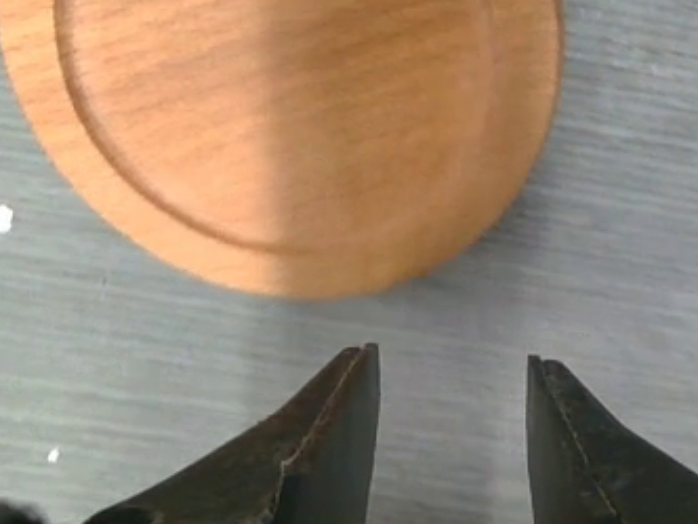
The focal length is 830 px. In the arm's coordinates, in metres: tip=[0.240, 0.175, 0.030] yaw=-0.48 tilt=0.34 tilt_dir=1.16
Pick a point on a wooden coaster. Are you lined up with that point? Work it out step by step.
Wooden coaster: at (280, 30)
Where the gripper would land: (452, 319)
Gap right in the picture ≈ -0.027 m
Gap up in the picture ≈ 0.058 m
Picture right, in the arm's axes = (cos(yaw), sin(yaw)) = (cos(-0.48), sin(-0.48)) = (0.887, -0.462)
Picture up, in the arm's axes = (-sin(yaw), cos(yaw)) = (0.462, 0.887)
Move = gap right · picture right + gap up · picture up = -0.027 · (0.887, -0.462) + 0.058 · (0.462, 0.887) = (0.003, 0.064) m
Goal = tip + move = (0.240, 0.175) + (0.003, 0.064) = (0.243, 0.239) m
Length of the move = √(0.003² + 0.064²) = 0.064 m
Lined up (within 0.02 m)? 0.064 ≥ 0.02, so no
